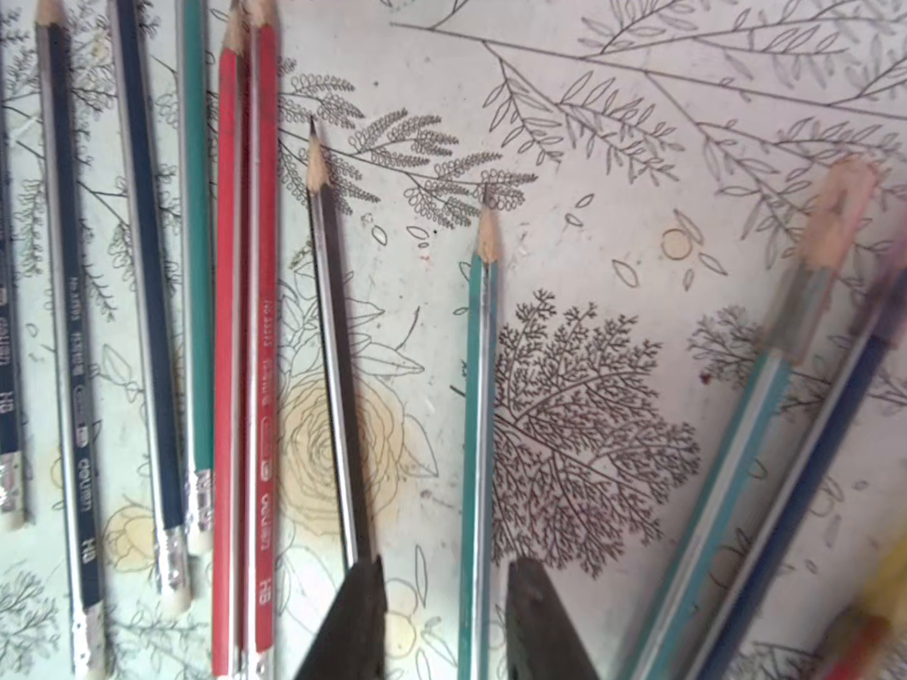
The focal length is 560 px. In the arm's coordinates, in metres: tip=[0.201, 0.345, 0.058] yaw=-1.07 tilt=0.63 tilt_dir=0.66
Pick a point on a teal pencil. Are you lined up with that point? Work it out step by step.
Teal pencil: pixel (477, 437)
Going straight down, the gripper lands at: (466, 531)
Error right in the picture ~ 0.003 m
Error up in the picture ~ 0.021 m
Picture right, in the arm's axes = (cos(yaw), sin(yaw)) = (cos(-1.07), sin(-1.07)) = (0.480, -0.877)
Picture up, in the arm's axes = (-sin(yaw), cos(yaw)) = (0.877, 0.480)
Move = error right * picture right + error up * picture up = 0.003 * (0.480, -0.877) + 0.021 * (0.877, 0.480) = (0.020, 0.007) m
New position = tip + move = (0.201, 0.345) + (0.020, 0.007) = (0.221, 0.352) m
Distance to move = sqrt(0.020**2 + 0.007**2) = 0.021 m
Lined up (within 0.02 m)? 0.021 >= 0.02, so no
